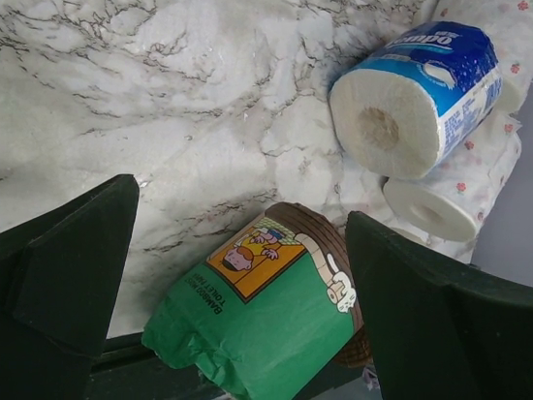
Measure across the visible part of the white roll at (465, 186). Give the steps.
True size ≈ 14.0 cm
Edges: (411, 222), (520, 151)
Apparent size = √((520 - 411)² + (222 - 151)²) = 130 px
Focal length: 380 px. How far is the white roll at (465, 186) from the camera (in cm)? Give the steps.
Distance from the camera = focal length · true size / apparent size = 380 · 14.0 / 130 = 40.9 cm
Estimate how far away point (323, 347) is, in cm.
25.3
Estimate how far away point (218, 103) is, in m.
0.275
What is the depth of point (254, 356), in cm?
22.4
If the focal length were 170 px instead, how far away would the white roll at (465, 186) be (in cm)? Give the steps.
Distance from the camera = focal length · true size / apparent size = 170 · 14.0 / 130 = 18.3 cm
